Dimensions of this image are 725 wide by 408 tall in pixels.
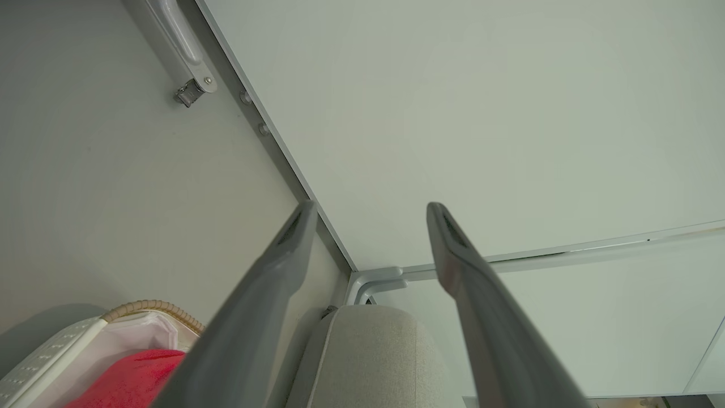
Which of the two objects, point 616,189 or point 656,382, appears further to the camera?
point 656,382

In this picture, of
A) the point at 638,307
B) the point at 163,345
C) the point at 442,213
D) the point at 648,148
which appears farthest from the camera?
the point at 638,307

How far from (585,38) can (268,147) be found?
76.0 cm

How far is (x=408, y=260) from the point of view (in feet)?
3.000

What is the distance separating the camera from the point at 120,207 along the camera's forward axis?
0.430 m

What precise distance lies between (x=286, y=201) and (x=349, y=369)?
0.469 m

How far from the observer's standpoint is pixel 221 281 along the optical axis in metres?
0.570

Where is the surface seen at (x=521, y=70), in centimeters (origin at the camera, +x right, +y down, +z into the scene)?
(31.5, -24.5, 53.7)

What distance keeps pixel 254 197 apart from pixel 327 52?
15.20 inches

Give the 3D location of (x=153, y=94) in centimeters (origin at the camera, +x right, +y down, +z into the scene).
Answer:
(-39.9, -19.1, 51.8)

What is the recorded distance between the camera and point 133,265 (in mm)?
430

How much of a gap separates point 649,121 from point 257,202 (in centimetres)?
88.8

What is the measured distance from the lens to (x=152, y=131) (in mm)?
503

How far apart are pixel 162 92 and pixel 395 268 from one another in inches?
31.11

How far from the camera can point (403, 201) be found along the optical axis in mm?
780

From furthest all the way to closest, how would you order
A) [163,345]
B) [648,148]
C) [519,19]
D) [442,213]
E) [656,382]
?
[656,382] → [648,148] → [519,19] → [163,345] → [442,213]

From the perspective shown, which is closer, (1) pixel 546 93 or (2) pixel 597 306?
(1) pixel 546 93

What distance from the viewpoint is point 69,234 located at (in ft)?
1.193

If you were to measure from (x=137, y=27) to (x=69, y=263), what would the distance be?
44.6 centimetres

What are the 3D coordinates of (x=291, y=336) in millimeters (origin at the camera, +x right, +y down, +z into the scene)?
(-184, 373, 723)

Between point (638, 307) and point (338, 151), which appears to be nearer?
point (338, 151)

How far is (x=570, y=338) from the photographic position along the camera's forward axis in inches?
39.37

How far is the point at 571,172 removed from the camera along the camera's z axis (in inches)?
25.15
